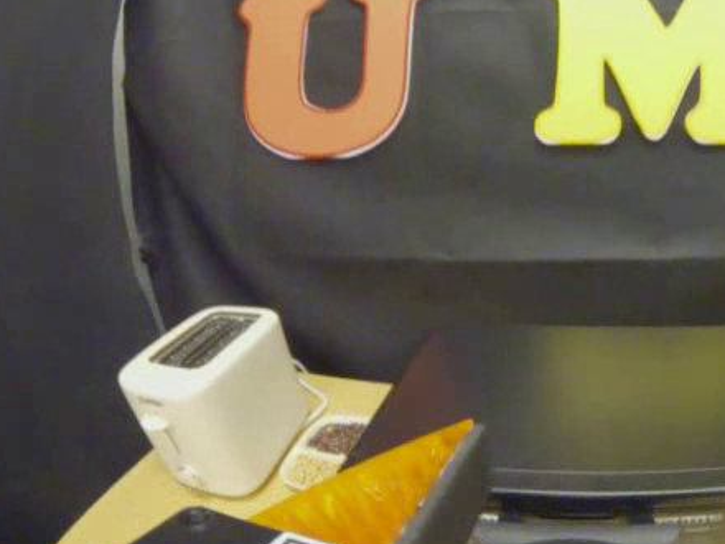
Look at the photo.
Tell me the distance from the camera to the white slot toaster @ (x=215, y=396). Answer in meters.
0.506 metres
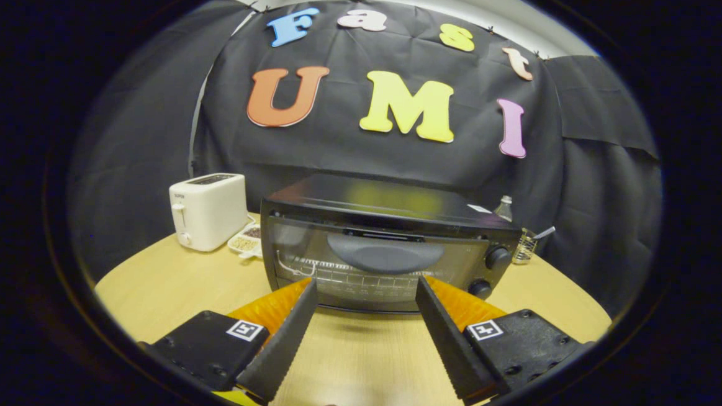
Tell me the distance from the camera to the surface at (x=313, y=172). Answer in meters.
0.700 metres
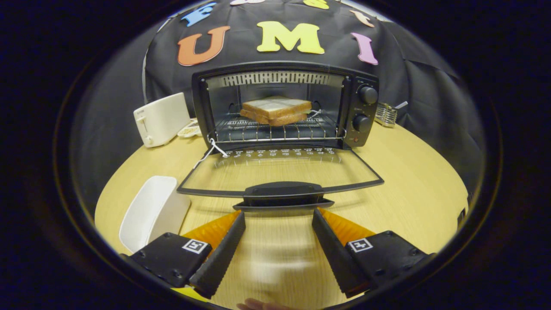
Tell me the distance from the camera to the surface at (x=295, y=232). Answer in meters.
0.131 metres
